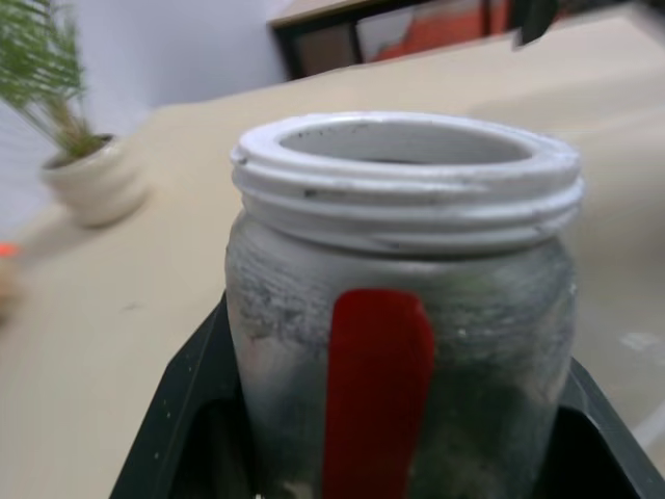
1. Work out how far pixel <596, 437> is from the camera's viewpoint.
I'd say 0.059 meters.
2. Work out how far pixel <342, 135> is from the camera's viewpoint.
I'd say 0.070 meters.
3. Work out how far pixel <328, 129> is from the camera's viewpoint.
I'd say 0.069 meters.
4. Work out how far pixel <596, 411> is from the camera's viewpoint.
I'd say 0.061 meters.
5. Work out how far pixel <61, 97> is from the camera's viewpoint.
I'd say 0.420 meters.
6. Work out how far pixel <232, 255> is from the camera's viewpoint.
I'd say 0.062 meters.
